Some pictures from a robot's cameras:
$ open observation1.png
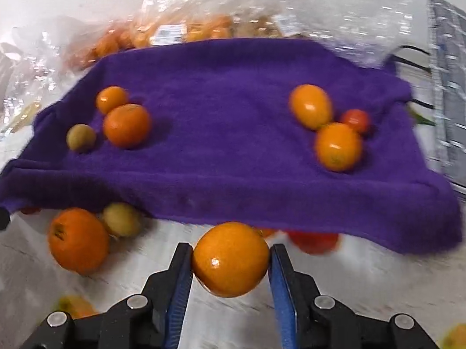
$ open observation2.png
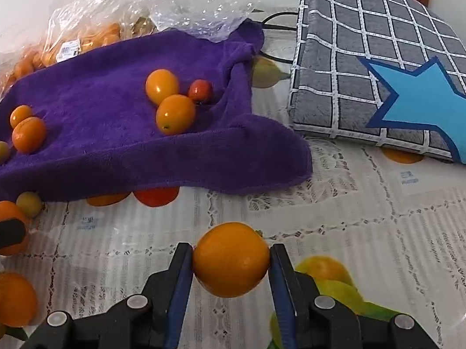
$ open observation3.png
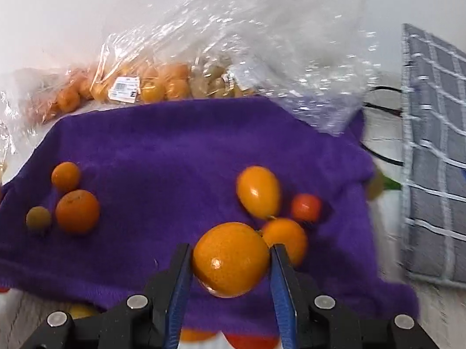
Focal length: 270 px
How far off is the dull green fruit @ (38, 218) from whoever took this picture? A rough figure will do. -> Estimated at 8 in.
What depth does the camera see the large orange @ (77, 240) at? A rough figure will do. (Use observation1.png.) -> About 6 in.
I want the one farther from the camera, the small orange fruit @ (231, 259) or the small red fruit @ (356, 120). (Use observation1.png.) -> the small red fruit
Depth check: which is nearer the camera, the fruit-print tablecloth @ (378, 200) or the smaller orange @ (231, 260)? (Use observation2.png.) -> the smaller orange
